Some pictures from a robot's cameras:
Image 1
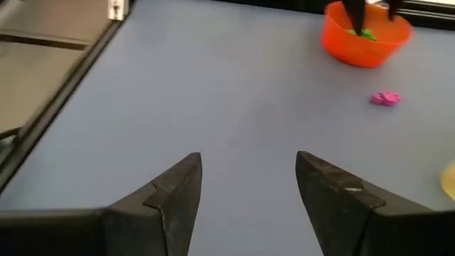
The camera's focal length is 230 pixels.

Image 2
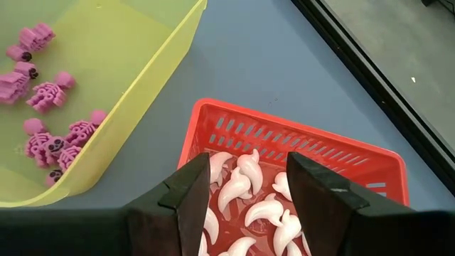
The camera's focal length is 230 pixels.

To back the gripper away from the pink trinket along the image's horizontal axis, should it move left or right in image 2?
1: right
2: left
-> 1
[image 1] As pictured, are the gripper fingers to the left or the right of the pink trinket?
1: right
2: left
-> 2
